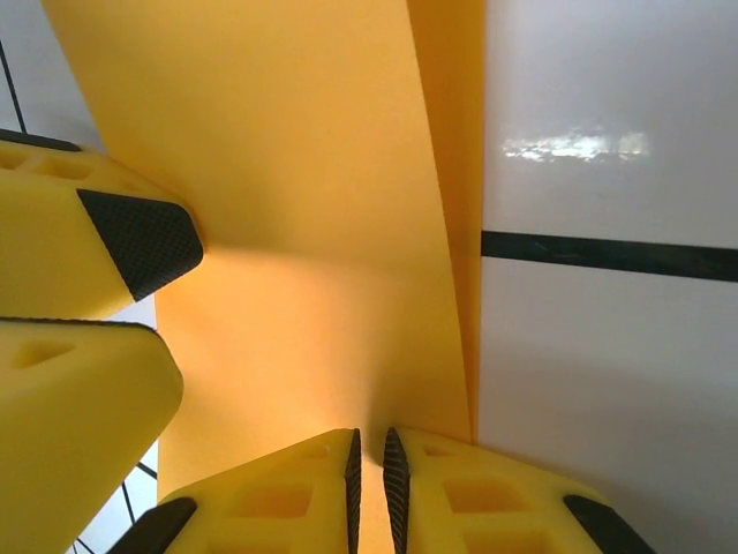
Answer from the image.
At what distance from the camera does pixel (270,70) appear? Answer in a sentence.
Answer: Pixel (270,70) sits about 8.2 centimetres away.
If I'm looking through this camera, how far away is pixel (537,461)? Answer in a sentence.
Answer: Pixel (537,461) sits about 7.5 centimetres away.
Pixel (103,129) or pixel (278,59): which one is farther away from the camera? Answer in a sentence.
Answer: Pixel (103,129), it's more distant.
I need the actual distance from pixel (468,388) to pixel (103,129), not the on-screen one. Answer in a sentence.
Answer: I get 10.8 centimetres.
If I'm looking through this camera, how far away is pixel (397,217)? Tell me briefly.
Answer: About 7.6 centimetres.
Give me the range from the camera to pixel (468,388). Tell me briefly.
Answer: Roughly 7.8 centimetres from the viewpoint.
